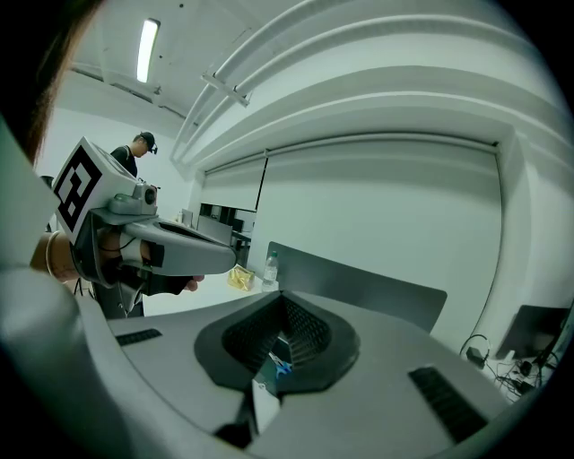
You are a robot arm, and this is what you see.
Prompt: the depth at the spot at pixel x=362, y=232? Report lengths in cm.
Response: About 70.5 cm

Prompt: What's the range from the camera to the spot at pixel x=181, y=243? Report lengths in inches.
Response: About 3.7 in

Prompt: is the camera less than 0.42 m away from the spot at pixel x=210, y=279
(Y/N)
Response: N

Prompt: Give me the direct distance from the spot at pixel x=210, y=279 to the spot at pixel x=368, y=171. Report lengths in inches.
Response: About 43.0 in

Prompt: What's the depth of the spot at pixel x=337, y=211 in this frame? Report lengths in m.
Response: About 0.811 m

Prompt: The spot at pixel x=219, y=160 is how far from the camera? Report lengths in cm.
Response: About 173.2 cm

